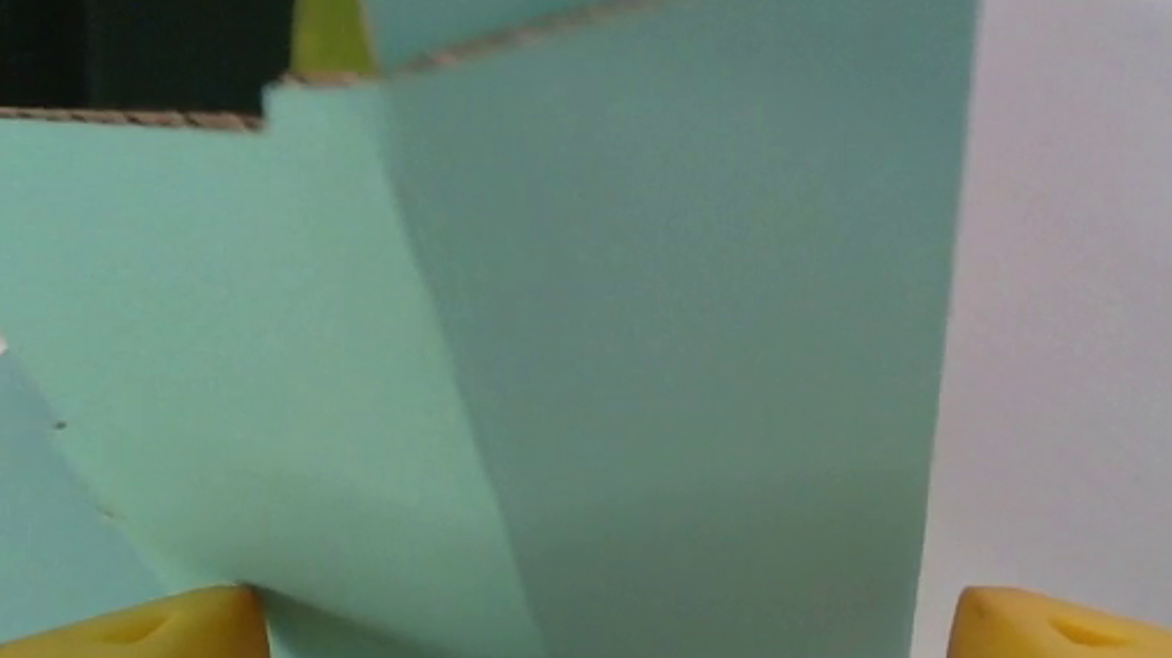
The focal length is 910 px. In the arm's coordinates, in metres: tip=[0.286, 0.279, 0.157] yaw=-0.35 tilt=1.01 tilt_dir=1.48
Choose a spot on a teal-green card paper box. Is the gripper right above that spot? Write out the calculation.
Teal-green card paper box: pixel (508, 345)
Spot straight below the gripper: (618, 625)
Gap right in the image ≈ 0.009 m (as if seen from straight overhead; perspective puts the point's pixel left of the landing spot)
Gap up in the image ≈ 0.013 m
Image right, in the arm's axes = (cos(yaw), sin(yaw)) = (cos(-0.35), sin(-0.35)) = (0.939, -0.343)
Image up, in the arm's axes = (-sin(yaw), cos(yaw)) = (0.343, 0.939)
Move = gap right × image right + gap up × image up = 0.009 × (0.939, -0.343) + 0.013 × (0.343, 0.939) = (0.013, 0.009) m
New position = tip + move = (0.286, 0.279) + (0.013, 0.009) = (0.299, 0.288) m
Distance to move = √(0.013² + 0.009²) = 0.016 m
Lined up (within 0.02 m)? 0.016 < 0.02, so yes
